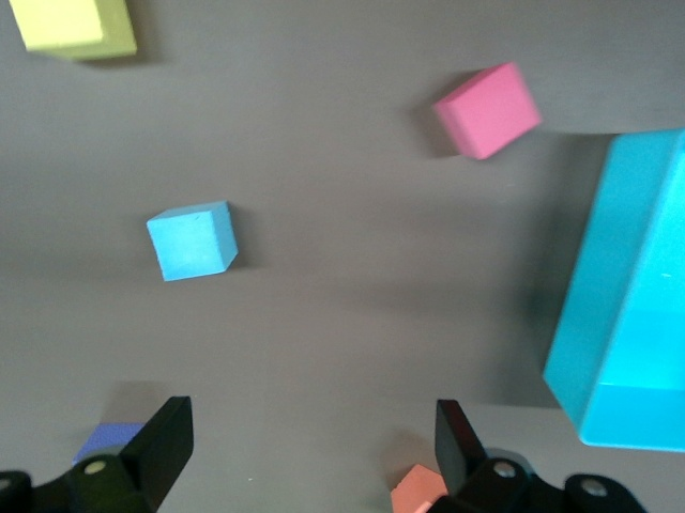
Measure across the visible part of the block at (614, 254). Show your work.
Physical size ≈ 32.0 cm
Edges: (614, 139), (614, 446)
Apparent size = 446 - 139 = 307 px
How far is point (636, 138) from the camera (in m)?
0.393
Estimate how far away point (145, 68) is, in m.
0.392
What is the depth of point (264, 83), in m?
0.400
